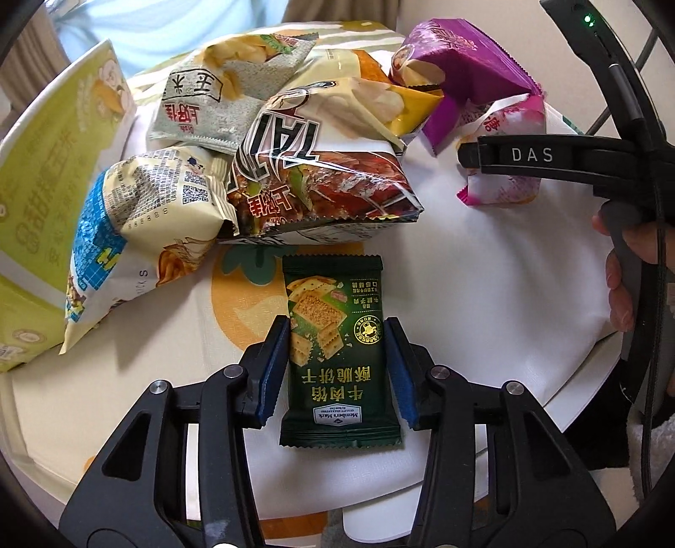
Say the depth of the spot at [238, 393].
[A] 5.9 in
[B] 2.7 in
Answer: B
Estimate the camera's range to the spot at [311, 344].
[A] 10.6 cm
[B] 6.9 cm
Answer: A
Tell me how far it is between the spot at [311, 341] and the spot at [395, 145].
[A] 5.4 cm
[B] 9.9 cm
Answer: B
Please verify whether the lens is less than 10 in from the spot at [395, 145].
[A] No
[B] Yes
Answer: B
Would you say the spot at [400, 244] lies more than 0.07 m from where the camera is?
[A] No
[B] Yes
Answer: B
